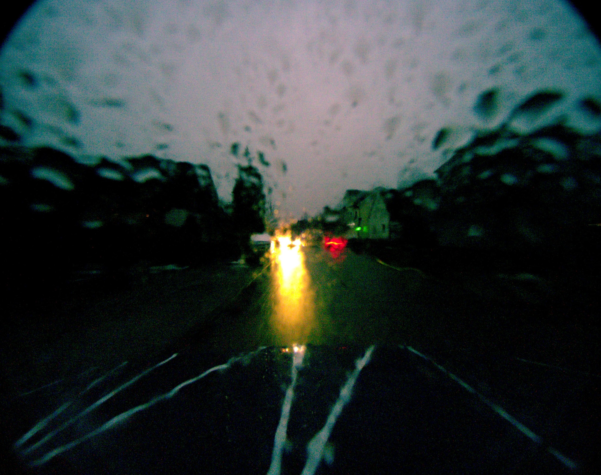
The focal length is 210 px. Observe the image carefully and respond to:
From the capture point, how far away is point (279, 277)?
358 inches

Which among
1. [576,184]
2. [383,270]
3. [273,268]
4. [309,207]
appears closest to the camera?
[383,270]

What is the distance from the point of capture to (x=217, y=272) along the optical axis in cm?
984

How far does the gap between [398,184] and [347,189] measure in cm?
3522

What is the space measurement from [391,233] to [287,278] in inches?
1185

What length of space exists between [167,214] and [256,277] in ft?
29.4

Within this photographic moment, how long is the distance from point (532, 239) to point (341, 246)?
15866 millimetres

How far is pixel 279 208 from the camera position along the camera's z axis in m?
23.1

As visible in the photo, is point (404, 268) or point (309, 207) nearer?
point (404, 268)

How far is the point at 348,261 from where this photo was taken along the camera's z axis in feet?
46.7

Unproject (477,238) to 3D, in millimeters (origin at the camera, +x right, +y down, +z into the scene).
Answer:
(15394, -127, 18493)

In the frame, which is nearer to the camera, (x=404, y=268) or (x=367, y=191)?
(x=404, y=268)

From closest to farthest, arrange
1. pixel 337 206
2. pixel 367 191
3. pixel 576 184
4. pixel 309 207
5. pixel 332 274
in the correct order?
pixel 332 274 < pixel 576 184 < pixel 309 207 < pixel 337 206 < pixel 367 191

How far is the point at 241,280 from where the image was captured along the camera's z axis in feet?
27.1

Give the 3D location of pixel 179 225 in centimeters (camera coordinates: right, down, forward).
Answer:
(-864, -102, 1490)

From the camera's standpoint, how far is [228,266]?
1092 centimetres

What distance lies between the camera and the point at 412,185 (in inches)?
698

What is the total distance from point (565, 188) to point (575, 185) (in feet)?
1.43

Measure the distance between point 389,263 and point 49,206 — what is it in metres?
20.9

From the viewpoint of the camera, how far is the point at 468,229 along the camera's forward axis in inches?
762

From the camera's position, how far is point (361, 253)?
66.1 feet

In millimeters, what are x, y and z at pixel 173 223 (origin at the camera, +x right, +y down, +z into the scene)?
(-8629, -1077, 14174)

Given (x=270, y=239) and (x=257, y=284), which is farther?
(x=270, y=239)
